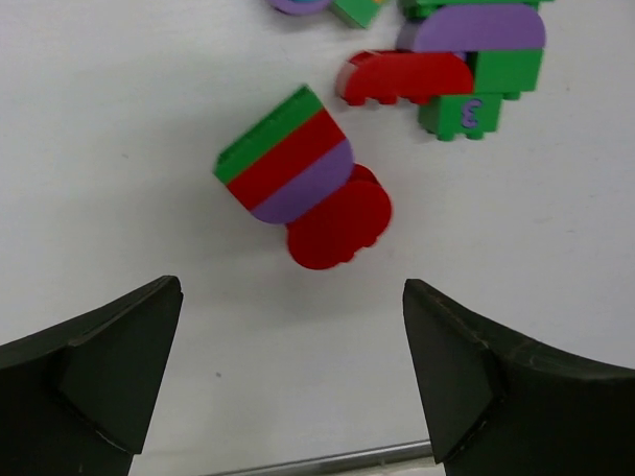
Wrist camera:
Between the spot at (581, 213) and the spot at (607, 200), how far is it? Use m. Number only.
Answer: 0.018
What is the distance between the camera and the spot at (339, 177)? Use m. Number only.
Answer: 0.214
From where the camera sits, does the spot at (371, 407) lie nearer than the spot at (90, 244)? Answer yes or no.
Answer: No
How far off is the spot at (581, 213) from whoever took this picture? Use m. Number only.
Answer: 0.278
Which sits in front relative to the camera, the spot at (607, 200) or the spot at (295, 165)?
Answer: spot at (295, 165)
